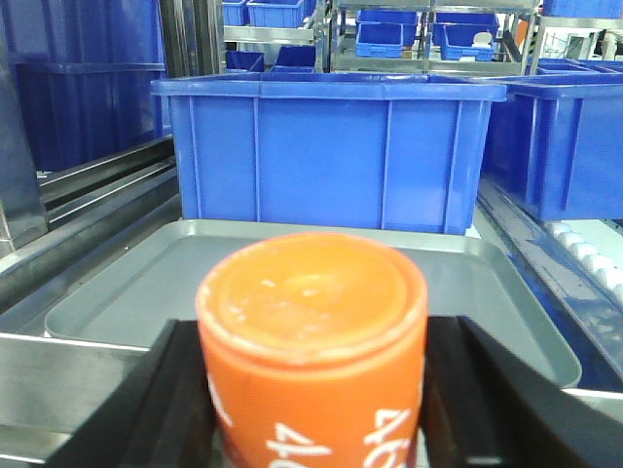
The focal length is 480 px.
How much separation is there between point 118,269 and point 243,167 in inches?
6.70

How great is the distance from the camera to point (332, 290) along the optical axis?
92mm

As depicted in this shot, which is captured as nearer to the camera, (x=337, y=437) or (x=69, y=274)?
(x=337, y=437)

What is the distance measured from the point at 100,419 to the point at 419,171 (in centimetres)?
45.5

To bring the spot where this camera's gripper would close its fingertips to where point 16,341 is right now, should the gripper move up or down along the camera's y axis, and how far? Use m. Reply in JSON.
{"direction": "down", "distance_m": 0.048}

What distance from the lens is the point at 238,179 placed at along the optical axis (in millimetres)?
527

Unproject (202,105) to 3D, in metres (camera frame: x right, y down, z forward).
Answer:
(-0.112, -0.115, 0.497)

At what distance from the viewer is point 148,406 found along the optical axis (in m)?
0.083

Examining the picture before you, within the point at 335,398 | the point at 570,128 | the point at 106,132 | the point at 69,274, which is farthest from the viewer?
the point at 106,132

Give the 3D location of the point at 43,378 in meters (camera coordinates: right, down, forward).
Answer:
(-0.175, 0.105, 0.317)

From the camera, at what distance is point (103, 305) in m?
0.380

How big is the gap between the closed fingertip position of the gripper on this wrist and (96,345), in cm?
22.9

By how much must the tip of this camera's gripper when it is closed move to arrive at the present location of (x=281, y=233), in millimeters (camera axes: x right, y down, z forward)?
(-33, -13, 403)

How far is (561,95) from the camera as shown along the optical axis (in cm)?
58.1

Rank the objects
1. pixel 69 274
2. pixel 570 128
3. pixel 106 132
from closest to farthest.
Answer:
pixel 69 274 < pixel 570 128 < pixel 106 132

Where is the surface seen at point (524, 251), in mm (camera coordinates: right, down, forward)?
(205, 32, 467)

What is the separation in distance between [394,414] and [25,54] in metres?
0.858

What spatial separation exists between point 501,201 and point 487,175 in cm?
16.5

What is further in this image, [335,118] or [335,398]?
[335,118]

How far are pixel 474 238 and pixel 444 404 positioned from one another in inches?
16.48

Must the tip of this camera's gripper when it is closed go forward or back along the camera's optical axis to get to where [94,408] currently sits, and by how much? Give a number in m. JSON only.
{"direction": "forward", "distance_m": 0.160}

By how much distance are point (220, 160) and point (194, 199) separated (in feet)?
0.187

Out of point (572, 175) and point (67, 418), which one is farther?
point (572, 175)

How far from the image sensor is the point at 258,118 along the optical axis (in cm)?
49.7

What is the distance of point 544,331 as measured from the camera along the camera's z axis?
1.120ft

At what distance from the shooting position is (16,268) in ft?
1.300

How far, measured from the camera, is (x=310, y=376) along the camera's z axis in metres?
0.076
